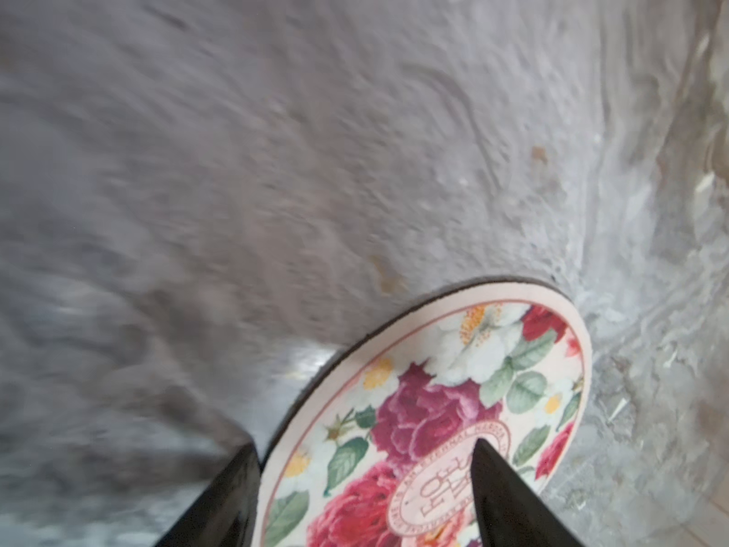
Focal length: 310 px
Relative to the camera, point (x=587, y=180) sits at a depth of 11.0 cm.
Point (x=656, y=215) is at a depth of 13.5 cm.
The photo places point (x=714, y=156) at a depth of 13.7 cm.
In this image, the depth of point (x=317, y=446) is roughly 10.0 cm.
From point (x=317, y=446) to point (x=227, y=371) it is 4.0 cm.
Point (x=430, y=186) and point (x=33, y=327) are 9.4 cm apart.
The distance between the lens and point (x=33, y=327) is 6.2 cm.
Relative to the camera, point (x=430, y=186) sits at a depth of 8.7 cm.
